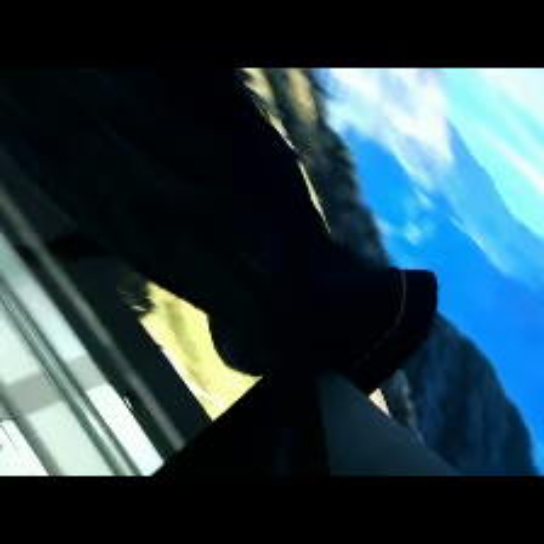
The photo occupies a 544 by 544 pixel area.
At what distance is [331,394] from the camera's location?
0.14m

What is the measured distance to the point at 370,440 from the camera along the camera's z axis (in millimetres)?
112

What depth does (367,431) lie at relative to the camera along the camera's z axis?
11.7 cm

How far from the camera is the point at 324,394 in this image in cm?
13.6
